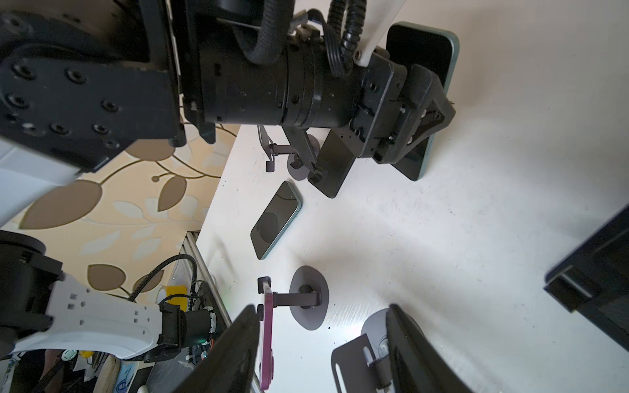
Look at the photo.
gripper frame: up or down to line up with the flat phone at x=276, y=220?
down

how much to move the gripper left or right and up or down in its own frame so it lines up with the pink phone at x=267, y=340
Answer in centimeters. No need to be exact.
5 to the left and 10 down

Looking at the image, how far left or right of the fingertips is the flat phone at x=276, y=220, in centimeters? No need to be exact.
8 to the left

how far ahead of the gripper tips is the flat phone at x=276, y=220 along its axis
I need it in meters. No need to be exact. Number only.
0.29

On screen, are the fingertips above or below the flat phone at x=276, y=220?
below

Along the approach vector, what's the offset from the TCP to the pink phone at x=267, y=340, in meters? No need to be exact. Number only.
0.05

